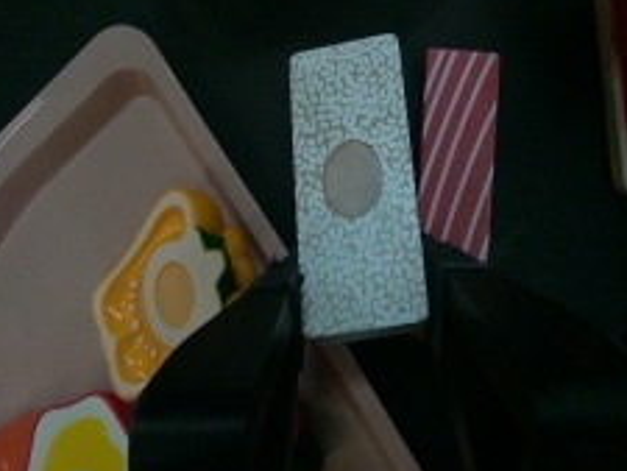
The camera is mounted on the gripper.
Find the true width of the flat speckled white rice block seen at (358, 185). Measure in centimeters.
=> 3.3 cm
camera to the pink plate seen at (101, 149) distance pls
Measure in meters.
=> 0.173 m
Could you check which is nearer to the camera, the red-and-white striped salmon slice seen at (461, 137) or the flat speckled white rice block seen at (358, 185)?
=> the flat speckled white rice block
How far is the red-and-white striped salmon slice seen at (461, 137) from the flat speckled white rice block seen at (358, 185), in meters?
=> 0.043 m
